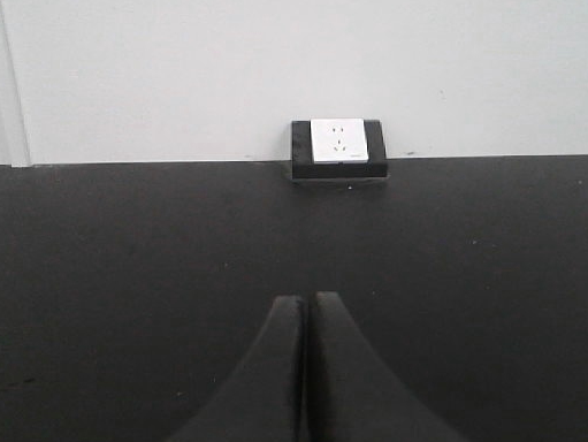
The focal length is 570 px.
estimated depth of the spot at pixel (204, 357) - 0.494 m
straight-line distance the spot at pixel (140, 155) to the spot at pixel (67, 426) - 0.570 m
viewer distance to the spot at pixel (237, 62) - 0.870 m
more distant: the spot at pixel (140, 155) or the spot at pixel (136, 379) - the spot at pixel (140, 155)
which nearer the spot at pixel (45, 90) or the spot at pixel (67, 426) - the spot at pixel (67, 426)
